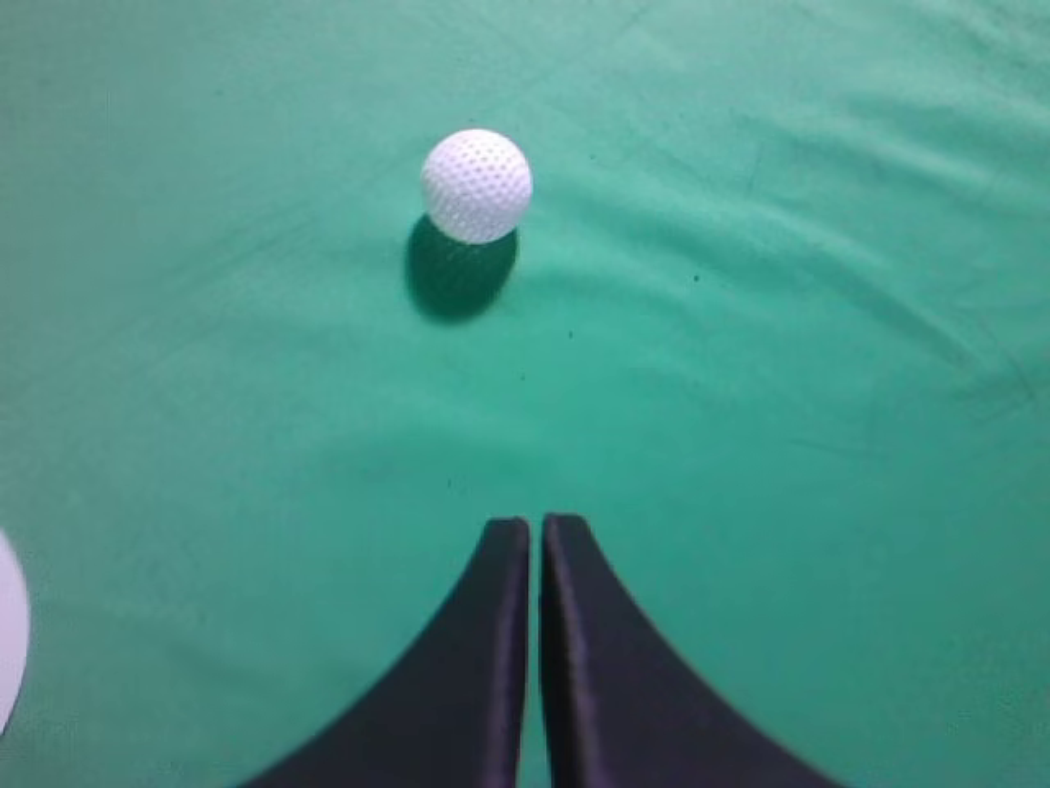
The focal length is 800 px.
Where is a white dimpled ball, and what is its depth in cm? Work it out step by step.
Pixel: (476, 173)
Opposite edges: (477, 130), (477, 243)
Size in the image = 243 - 130 = 113 px
Physical size ≈ 3.8 cm
Depth = focal length · physical size / size in the image = 800 · 3.8 / 113 = 26.9 cm
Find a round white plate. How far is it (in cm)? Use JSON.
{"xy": [12, 583], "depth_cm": 26.6}
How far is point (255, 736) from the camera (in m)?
0.258
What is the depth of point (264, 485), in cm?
27.9
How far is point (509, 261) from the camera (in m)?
0.305
